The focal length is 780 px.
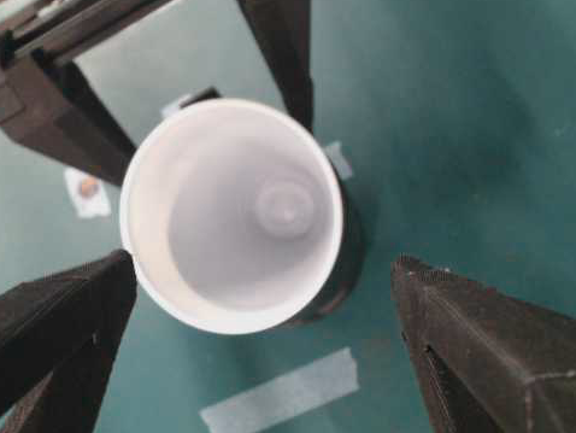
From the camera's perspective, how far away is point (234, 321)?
0.889 ft

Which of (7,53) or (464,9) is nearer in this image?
(7,53)

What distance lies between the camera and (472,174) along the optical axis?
339 mm

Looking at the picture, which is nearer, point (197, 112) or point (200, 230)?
point (197, 112)

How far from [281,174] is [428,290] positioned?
204 millimetres

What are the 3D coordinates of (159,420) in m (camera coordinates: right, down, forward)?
(-0.057, 0.091, 0.346)

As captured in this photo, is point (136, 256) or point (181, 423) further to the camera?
point (181, 423)

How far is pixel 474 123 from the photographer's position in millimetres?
345

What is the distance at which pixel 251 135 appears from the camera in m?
0.290

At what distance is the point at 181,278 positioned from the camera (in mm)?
289

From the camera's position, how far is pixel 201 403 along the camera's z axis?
0.343 meters

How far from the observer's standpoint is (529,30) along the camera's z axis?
0.349 meters

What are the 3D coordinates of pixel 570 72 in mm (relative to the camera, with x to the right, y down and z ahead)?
(121, -61, 340)

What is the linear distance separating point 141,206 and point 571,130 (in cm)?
18.2

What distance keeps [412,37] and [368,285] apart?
0.378 feet

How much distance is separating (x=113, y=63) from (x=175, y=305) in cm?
17.3

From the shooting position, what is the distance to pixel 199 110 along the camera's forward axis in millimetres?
267

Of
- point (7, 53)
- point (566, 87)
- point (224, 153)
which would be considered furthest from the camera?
point (566, 87)

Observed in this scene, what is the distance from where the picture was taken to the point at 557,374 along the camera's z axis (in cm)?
8.9

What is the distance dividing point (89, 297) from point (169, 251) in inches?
6.34

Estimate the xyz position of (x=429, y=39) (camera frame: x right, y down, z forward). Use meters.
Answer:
(0.064, -0.080, 0.359)

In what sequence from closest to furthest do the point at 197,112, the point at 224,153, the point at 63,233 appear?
1. the point at 197,112
2. the point at 224,153
3. the point at 63,233

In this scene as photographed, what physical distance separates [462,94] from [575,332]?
0.260 metres
